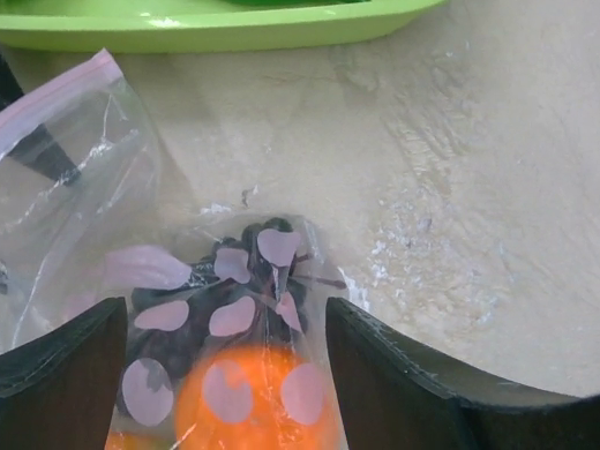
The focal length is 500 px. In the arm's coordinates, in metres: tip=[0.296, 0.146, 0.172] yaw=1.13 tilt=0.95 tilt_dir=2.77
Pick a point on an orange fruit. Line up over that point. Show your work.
Orange fruit: pixel (254, 404)
Going straight down, the gripper lands at: (247, 295)
Error right in the image ~ 0.003 m
Error up in the image ~ -0.049 m
Image right, in the arm's axes = (cos(yaw), sin(yaw)) = (cos(1.13), sin(1.13)) = (0.427, 0.904)
Image up, in the arm's axes = (-sin(yaw), cos(yaw)) = (-0.904, 0.427)
Move = error right * image right + error up * image up = 0.003 * (0.427, 0.904) + (-0.049) * (-0.904, 0.427) = (0.046, -0.018) m
Goal = tip + move = (0.296, 0.146) + (0.046, -0.018) = (0.342, 0.128) m
Distance to move = sqrt(0.046**2 + (-0.018)**2) = 0.049 m
Lined up before moving (within 0.02 m)? 0.049 >= 0.02, so no
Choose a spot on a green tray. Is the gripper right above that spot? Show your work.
Green tray: pixel (109, 5)
Going straight down, the gripper lands at: (247, 295)
Error right in the image ~ -0.098 m
Error up in the image ~ 0.201 m
Image right, in the arm's axes = (cos(yaw), sin(yaw)) = (cos(1.13), sin(1.13)) = (0.427, 0.904)
Image up, in the arm's axes = (-sin(yaw), cos(yaw)) = (-0.904, 0.427)
Move = error right * image right + error up * image up = -0.098 * (0.427, 0.904) + 0.201 * (-0.904, 0.427) = (-0.224, -0.003) m
Goal = tip + move = (0.296, 0.146) + (-0.224, -0.003) = (0.072, 0.143) m
Distance to move = sqrt((-0.224)**2 + (-0.003)**2) = 0.224 m
Lined up (within 0.02 m)? 0.224 >= 0.02, so no
